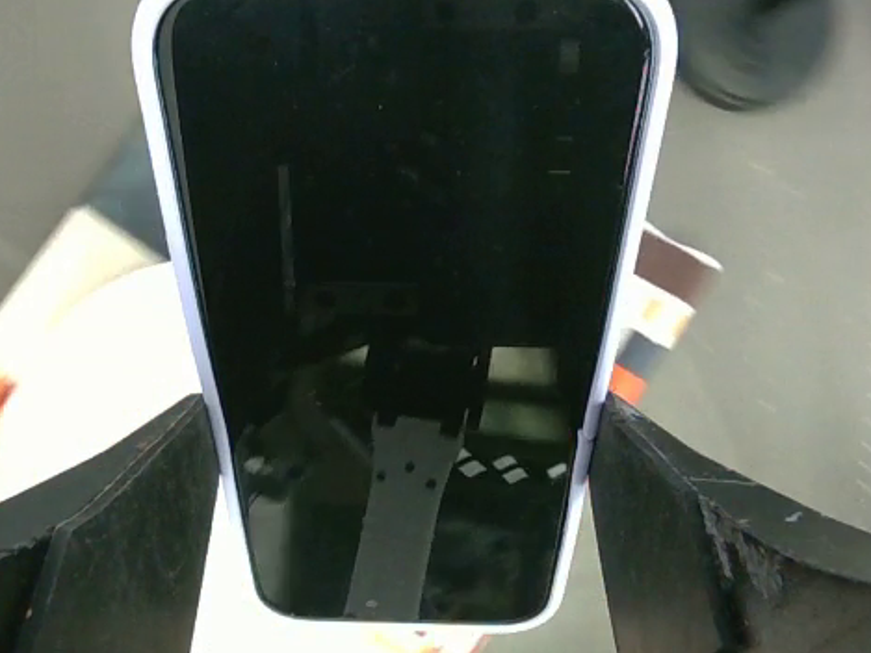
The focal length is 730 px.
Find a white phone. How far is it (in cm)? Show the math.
Position in the image: (400, 284)
Edges: (179, 287), (621, 287)
Apparent size = 621 - 179 = 442 px
Real size ≈ 7.4 cm
Distance = focal length · real size / apparent size = 730 · 7.4 / 442 = 12.2 cm
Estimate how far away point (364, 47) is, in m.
0.099
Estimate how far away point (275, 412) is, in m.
0.138
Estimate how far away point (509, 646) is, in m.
0.410
